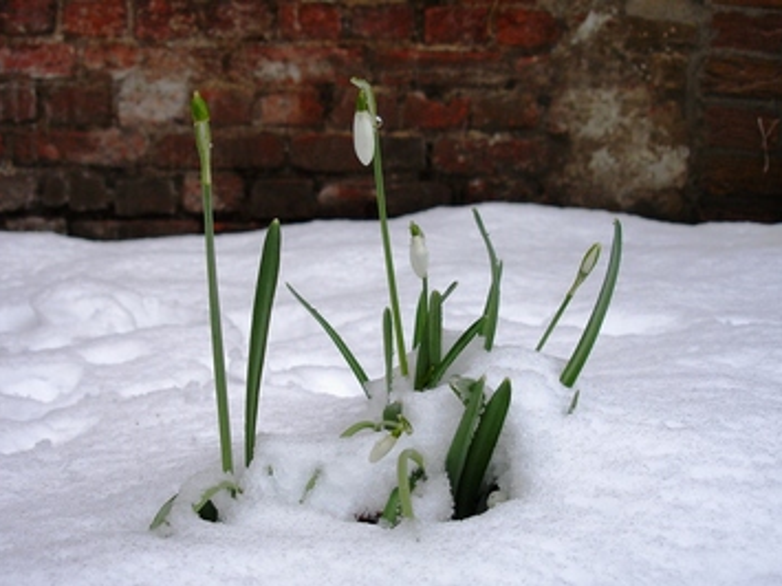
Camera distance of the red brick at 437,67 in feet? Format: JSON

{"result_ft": 7.1}

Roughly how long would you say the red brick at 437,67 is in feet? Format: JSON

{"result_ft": 0.8}

